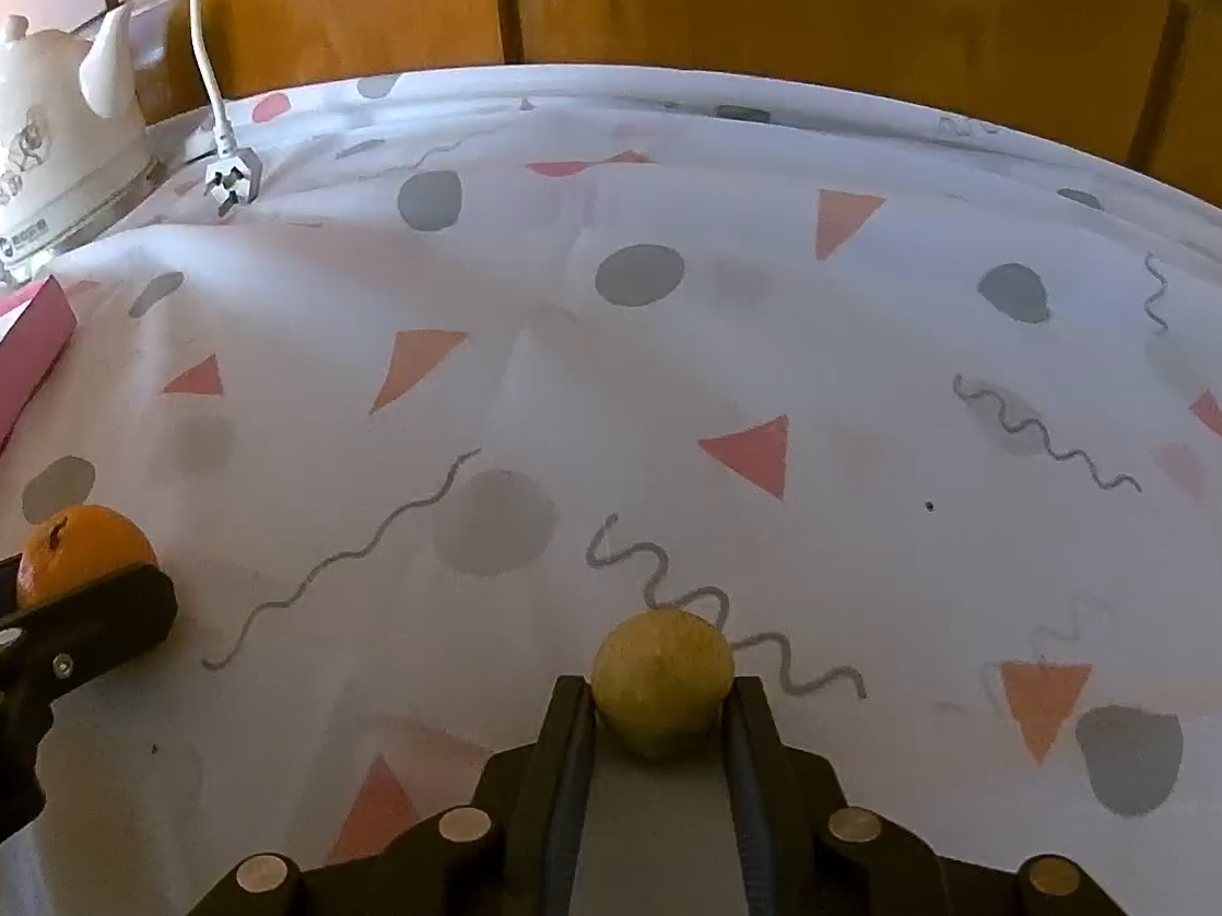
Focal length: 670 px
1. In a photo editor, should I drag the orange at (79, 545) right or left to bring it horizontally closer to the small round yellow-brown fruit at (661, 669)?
Right.
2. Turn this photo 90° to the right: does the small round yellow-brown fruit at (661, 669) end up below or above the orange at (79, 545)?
Below.
